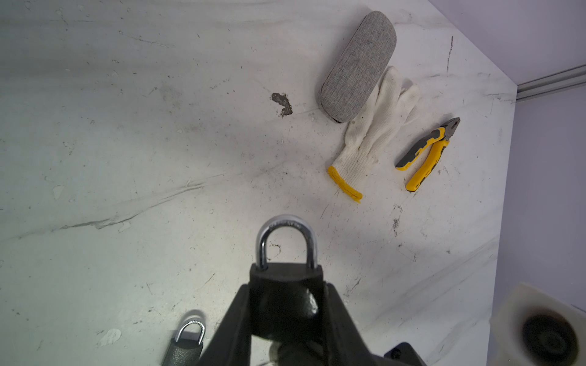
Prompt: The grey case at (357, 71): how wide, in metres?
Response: Around 0.059m, I'd say.

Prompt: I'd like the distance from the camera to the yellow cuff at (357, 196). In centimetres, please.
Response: Close to 29.2cm.

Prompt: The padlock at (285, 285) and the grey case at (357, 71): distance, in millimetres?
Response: Straight line: 254mm.

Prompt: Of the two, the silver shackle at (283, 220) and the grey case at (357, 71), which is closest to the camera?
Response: The silver shackle is closest.

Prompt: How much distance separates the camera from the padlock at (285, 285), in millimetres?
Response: Around 85mm.

